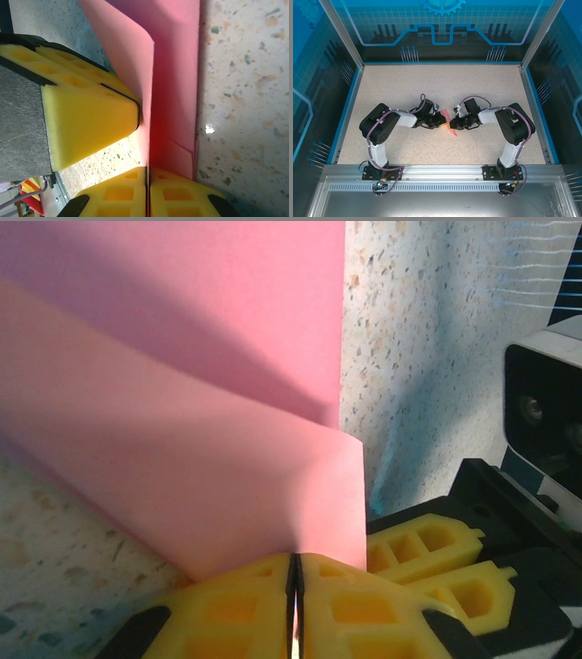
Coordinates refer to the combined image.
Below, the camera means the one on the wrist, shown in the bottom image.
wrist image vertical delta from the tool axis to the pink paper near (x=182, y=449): 4 centimeters up.
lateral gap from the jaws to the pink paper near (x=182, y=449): 2 centimeters to the left.
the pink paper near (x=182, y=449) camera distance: 6 centimeters.
